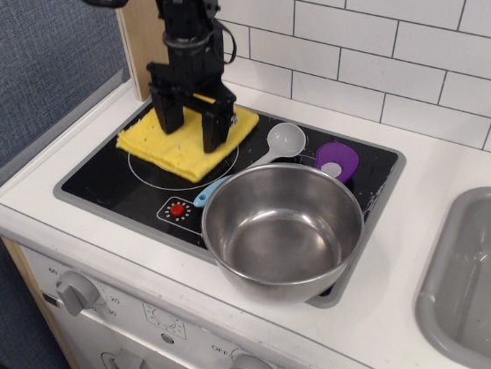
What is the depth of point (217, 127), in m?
0.482
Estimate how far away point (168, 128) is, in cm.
53.2
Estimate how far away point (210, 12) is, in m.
0.447
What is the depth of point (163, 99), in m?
0.507
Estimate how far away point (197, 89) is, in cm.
47.5
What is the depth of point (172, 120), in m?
0.531
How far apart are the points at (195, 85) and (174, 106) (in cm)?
6.2
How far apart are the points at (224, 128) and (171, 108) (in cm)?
6.1
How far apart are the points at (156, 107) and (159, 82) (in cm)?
2.4
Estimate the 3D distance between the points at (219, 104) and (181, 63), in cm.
4.8
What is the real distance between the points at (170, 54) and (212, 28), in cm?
4.3
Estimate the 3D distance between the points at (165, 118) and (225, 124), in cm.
7.4
